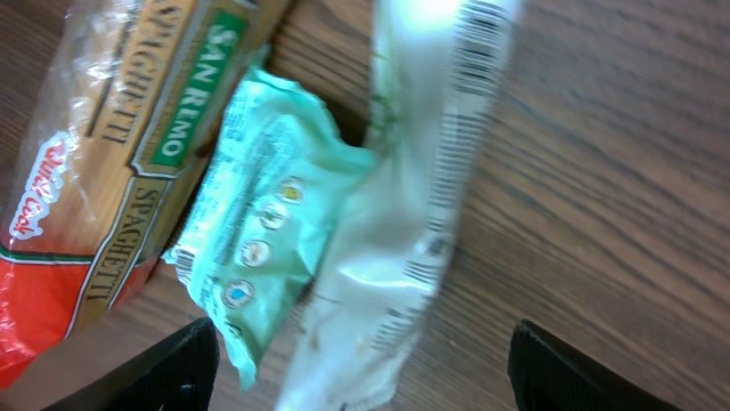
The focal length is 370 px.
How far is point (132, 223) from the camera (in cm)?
16.1
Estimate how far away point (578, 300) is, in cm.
16.2
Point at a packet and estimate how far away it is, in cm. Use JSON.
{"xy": [285, 172], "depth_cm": 14.7}
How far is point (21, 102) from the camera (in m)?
0.204
